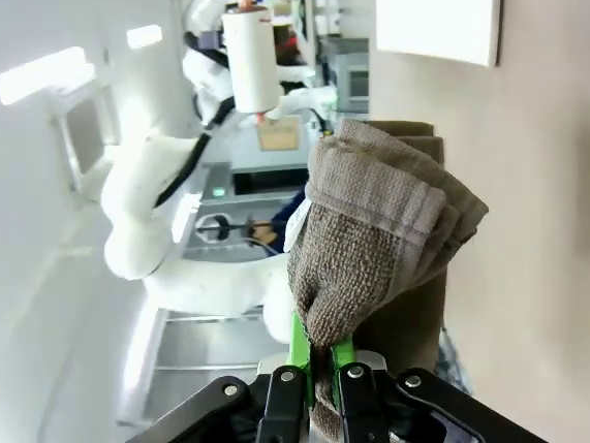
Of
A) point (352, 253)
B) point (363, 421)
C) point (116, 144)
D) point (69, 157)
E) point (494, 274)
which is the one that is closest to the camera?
point (363, 421)

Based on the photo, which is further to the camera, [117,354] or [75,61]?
[117,354]

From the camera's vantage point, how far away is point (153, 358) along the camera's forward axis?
10.037 ft

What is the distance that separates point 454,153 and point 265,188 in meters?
4.994

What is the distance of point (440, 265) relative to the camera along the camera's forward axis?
12.0 centimetres

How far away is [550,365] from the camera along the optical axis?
0.229 meters

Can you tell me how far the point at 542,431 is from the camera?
0.227m

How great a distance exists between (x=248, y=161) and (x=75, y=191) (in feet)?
9.893

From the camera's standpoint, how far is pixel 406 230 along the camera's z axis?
109mm

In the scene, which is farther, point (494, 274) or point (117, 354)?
point (117, 354)

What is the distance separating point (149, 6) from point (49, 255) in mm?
3302

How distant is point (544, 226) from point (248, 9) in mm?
319

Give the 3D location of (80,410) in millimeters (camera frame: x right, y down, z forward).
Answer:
(-1501, 1308, 2088)

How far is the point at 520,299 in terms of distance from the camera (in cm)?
27.8

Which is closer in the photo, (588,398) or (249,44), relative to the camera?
(588,398)

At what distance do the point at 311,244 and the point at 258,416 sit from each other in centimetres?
5.5

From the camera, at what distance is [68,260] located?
2291mm

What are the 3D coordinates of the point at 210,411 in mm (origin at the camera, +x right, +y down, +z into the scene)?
(-22, 48, 86)

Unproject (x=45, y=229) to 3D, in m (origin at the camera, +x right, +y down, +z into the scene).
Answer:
(-1.608, 0.055, 2.068)

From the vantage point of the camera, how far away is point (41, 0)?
185.0 centimetres

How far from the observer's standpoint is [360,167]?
0.111 meters

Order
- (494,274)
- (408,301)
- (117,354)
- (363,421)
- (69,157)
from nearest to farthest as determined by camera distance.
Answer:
(363,421) < (408,301) < (494,274) < (69,157) < (117,354)

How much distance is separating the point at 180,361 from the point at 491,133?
3.440 meters
